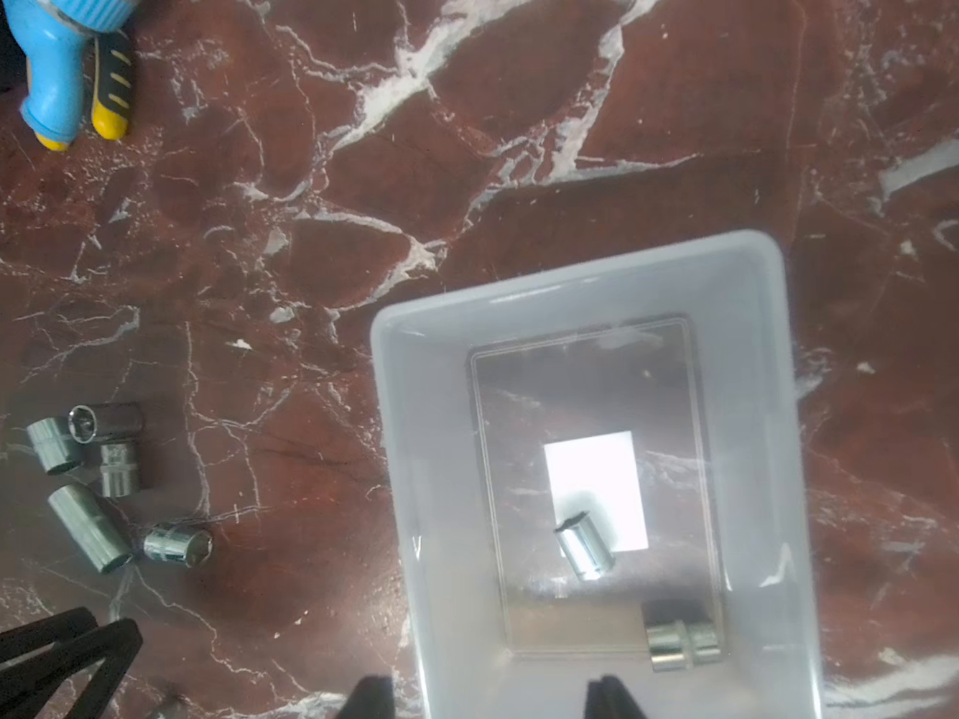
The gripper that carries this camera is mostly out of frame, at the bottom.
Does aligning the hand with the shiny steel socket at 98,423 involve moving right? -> No.
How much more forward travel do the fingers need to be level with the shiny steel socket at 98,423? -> About 14.6 centimetres.
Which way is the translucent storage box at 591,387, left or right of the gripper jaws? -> Easy: right.
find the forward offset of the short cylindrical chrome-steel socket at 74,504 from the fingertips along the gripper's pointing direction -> That'd be 14.7 centimetres.
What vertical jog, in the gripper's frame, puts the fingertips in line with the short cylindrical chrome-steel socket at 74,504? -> Go 6.2 centimetres down.
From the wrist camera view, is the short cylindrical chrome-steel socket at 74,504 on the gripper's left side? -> Yes.
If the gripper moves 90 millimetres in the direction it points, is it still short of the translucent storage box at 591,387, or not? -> Yes.
